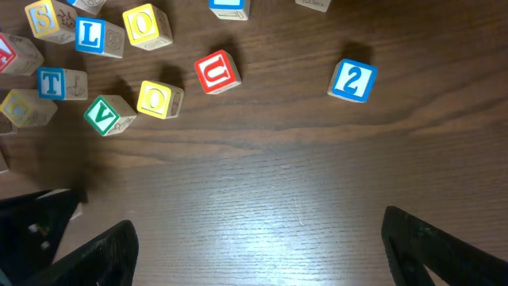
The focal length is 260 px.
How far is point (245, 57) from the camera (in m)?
0.250
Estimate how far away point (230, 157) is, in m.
0.268
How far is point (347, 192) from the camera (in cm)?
25.6
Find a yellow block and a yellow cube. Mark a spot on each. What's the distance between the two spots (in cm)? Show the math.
Yellow block: pixel (44, 25), depth ≈ 24.3 cm
Yellow cube: pixel (147, 23), depth ≈ 22.8 cm
Gap in the image plane ≈ 10.4 cm
Depth gap = 24.3 − 22.8 = 1.5 cm
Distance = √(gap in the image plane² + depth gap²) = √(10.4² + 1.5²) = 10.5 cm
